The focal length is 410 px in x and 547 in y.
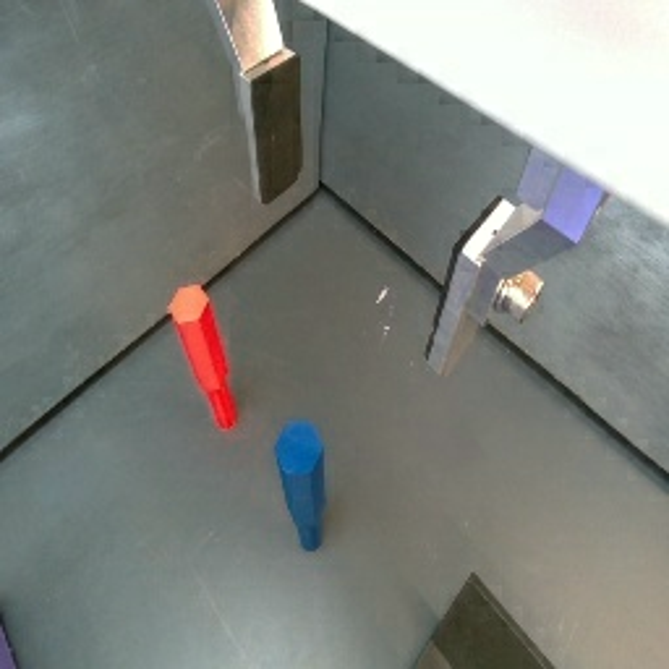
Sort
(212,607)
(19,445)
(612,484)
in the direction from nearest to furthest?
(212,607) < (612,484) < (19,445)

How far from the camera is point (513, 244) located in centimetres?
9.9

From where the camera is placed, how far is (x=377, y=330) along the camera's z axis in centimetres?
35.0

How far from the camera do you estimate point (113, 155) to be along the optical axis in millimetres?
326

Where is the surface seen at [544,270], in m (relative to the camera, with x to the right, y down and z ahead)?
(0.170, -0.039, 0.317)

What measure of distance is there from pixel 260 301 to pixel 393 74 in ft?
0.61

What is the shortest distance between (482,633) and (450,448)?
100 millimetres

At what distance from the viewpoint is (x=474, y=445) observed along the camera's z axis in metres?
0.30

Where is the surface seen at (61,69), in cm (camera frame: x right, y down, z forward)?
(-20.0, -15.2, 30.6)

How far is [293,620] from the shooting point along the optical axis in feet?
0.81

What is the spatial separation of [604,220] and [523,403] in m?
0.11

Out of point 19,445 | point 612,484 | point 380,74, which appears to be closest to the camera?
point 612,484

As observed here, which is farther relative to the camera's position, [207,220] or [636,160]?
[207,220]

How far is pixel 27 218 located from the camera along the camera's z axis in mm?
298

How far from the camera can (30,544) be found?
0.890ft

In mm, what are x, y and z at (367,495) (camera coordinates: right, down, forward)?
(28, 82, 283)

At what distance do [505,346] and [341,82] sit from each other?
0.23 m

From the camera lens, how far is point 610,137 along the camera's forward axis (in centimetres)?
6.2

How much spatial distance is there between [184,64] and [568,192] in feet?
1.16

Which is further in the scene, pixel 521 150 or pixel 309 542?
pixel 521 150

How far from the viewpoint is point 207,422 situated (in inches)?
12.28

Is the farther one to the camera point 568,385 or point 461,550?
point 568,385

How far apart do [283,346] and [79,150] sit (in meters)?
0.20
